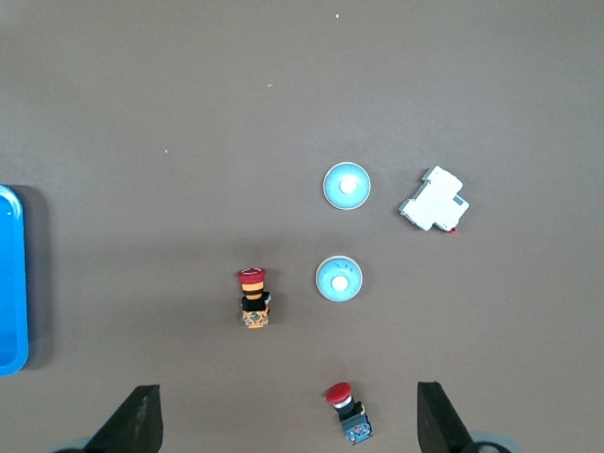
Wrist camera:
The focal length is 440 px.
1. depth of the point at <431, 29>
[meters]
About 0.573 meters.
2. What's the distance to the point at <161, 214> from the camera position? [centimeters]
It's roughly 61.1 centimeters from the lens.
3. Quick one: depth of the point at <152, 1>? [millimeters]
That's 588 millimeters.
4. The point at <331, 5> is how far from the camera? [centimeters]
57.7 centimeters or so.
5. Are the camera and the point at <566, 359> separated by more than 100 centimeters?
No.
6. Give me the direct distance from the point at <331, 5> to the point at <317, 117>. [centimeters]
Close to 14.8 centimeters.
